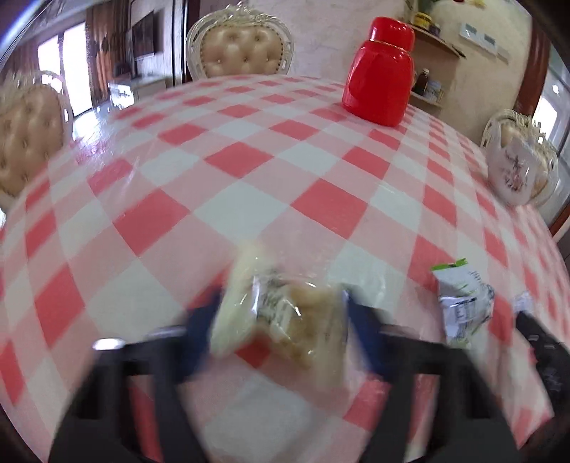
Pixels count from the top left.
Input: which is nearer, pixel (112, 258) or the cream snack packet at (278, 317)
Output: Should be the cream snack packet at (278, 317).
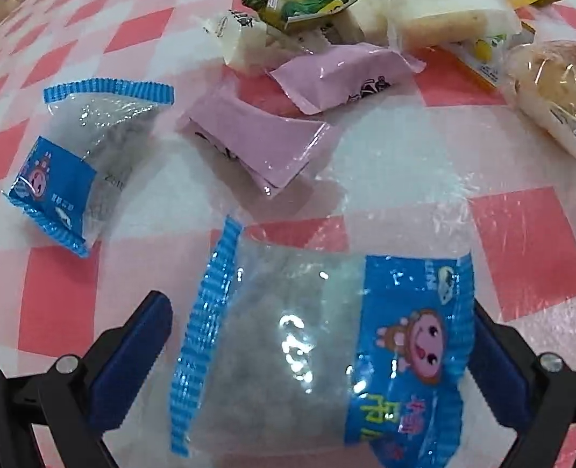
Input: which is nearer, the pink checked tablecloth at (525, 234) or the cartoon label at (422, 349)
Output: Should be the cartoon label.
